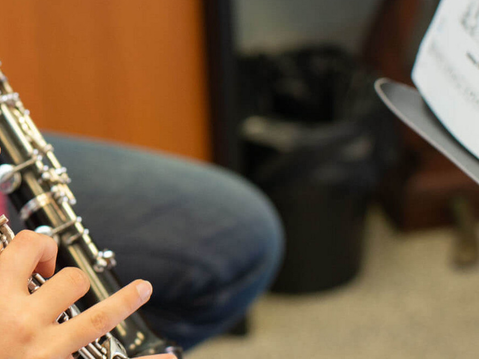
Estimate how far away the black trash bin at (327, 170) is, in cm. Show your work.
Edge pixels: (302, 48), (338, 287)
Physical span ~ 23.0 cm
Apparent span = sqrt((338 - 302)**2 + (287 - 48)**2) = 242 px
Focal length ~ 2900 px
Depth = focal length * physical span / apparent span = 2900 * 23.0 / 242 = 275.6 cm
